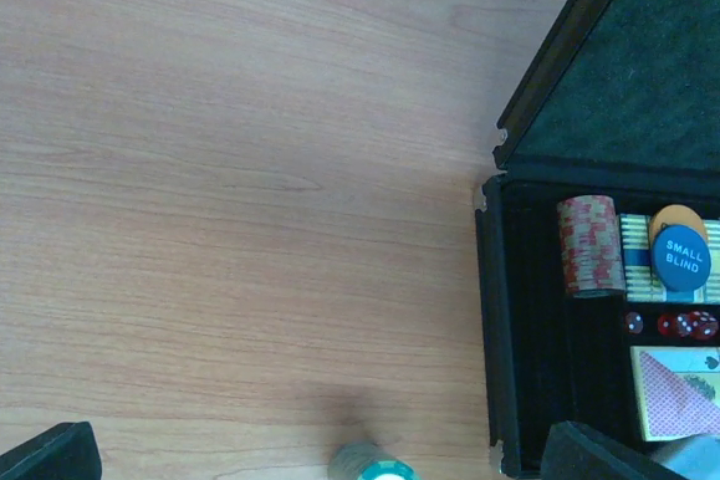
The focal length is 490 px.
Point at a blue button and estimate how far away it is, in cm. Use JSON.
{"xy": [679, 250], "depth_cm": 34.9}
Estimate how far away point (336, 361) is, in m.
0.329
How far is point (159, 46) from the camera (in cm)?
36.0
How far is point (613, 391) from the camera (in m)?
0.339
